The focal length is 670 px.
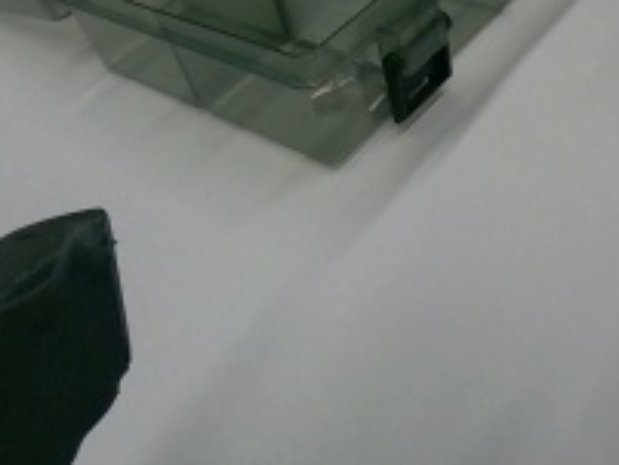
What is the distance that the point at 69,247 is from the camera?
0.082 meters

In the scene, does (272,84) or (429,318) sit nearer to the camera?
(429,318)

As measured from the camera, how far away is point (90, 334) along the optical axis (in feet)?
0.274

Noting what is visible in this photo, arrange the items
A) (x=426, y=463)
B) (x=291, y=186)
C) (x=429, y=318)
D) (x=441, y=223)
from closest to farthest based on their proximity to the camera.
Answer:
1. (x=426, y=463)
2. (x=429, y=318)
3. (x=441, y=223)
4. (x=291, y=186)

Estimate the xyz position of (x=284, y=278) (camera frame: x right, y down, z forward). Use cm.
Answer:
(-0.6, 1.3, 18.7)

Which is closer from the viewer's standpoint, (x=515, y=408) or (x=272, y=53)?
(x=515, y=408)

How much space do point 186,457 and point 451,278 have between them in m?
0.078

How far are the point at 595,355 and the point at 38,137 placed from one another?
0.698 feet

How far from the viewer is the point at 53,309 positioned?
77mm

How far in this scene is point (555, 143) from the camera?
0.195 meters

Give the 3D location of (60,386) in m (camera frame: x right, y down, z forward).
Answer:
(-0.028, 0.017, 0.078)

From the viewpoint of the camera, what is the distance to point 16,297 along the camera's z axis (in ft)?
0.241

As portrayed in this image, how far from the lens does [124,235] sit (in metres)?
0.215

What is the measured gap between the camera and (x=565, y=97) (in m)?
0.208

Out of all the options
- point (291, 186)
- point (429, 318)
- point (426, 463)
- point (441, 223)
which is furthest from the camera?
point (291, 186)

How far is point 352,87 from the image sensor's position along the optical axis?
0.646 ft

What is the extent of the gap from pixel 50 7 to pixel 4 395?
0.769 feet

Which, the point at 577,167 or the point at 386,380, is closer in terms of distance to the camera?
the point at 386,380

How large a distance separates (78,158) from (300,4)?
0.095 m

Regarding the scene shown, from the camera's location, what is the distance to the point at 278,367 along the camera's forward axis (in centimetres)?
16.7

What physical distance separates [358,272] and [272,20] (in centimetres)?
11.4

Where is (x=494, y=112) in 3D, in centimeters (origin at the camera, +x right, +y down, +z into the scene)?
(5.9, -3.8, 21.1)

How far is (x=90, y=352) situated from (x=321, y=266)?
0.107m
